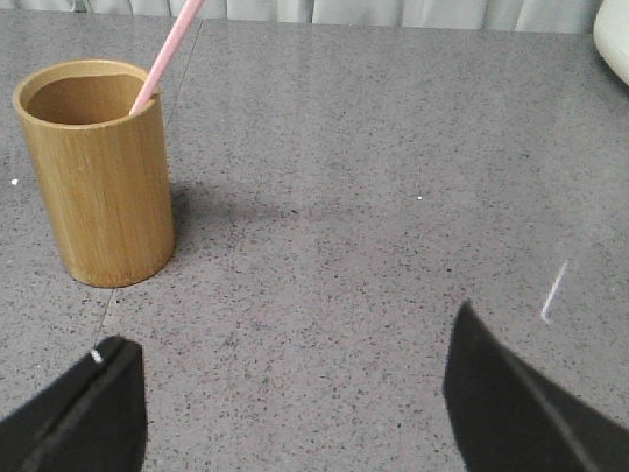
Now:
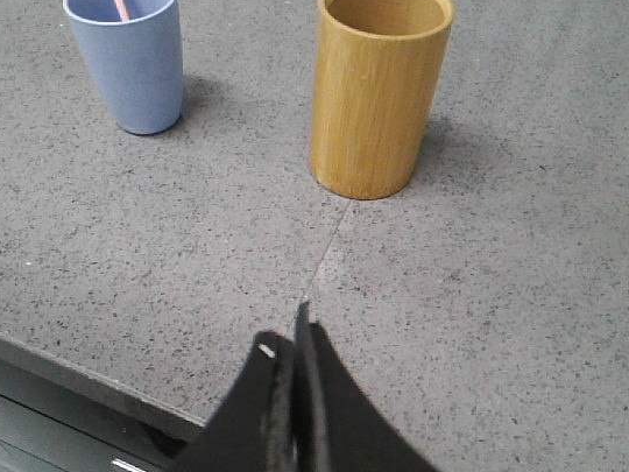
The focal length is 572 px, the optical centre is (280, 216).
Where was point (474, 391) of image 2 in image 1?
[262, 457]
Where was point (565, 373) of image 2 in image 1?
[342, 408]
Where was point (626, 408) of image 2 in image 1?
[399, 425]
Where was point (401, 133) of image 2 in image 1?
[142, 212]
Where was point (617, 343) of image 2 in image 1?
[382, 362]
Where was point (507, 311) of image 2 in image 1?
[282, 362]
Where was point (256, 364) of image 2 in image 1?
on the gripper
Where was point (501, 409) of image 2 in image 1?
[290, 467]
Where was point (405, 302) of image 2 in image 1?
[183, 384]
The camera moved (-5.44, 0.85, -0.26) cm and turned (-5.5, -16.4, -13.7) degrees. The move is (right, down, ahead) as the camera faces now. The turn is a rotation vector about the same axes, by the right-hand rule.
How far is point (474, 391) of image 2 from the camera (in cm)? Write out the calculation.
Same point in image 1: (262, 457)
Lens distortion: small
Without the rotation = (262, 457) rotated by (5.5, 16.4, 13.7) degrees = (375, 407)
Parallax in x = 375 − 474 = -99 px
Pixels from centre = 375 − 280 = 95 px
Depth = (focal length × move right − pixels from centre × move ahead) / parallax = (572 × (-5.44) − 95 × (-0.26)) / (-99) = (-3111.68 − (-24.7)) / (-99) = -3086.98 / (-99) = 31.2 cm
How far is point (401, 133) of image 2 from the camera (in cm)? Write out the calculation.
Same point in image 1: (142, 212)
Lens distortion: small
Without the rotation = (142, 212) rotated by (5.5, 16.4, 13.7) degrees = (318, 145)
Parallax in x = 318 − 401 = -83 px
Pixels from centre = 318 − 280 = 38 px
Depth = (focal length × move right − pixels from centre × move ahead) / parallax = (572 × (-5.44) − 38 × (-0.26)) / (-83) = (-3111.68 − (-9.88)) / (-83) = -3101.8 / (-83) = 37.4 cm
